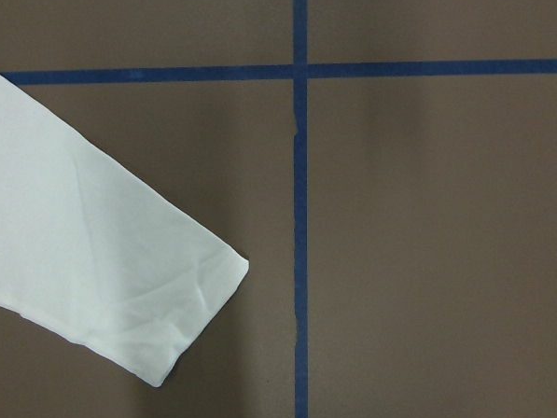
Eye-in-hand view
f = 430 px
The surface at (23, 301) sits 332 mm from the camera.
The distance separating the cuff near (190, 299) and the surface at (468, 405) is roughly 227 mm.
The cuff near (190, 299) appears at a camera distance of 327 mm.
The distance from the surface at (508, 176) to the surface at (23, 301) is 376 mm.
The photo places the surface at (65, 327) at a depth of 332 mm.
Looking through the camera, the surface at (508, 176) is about 313 mm away.
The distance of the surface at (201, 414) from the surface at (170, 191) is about 176 mm.
